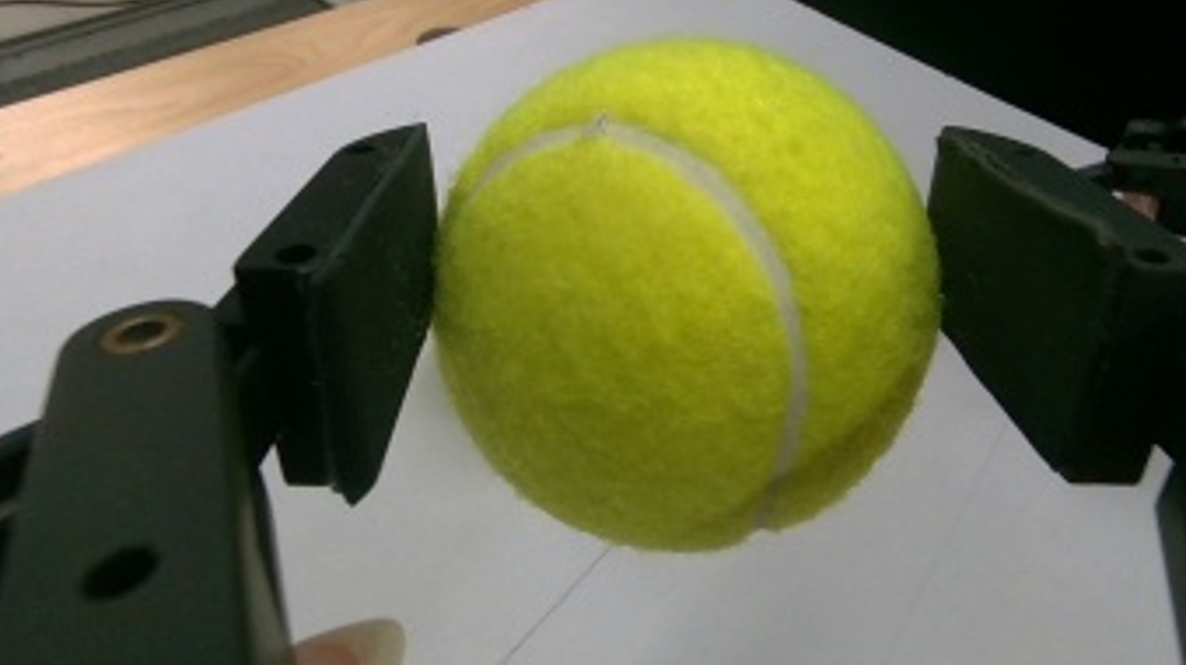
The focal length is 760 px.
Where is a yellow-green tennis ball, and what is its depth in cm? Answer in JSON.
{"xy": [680, 281], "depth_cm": 8.4}
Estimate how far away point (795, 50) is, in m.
0.565
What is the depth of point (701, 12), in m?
0.586
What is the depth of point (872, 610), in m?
0.259
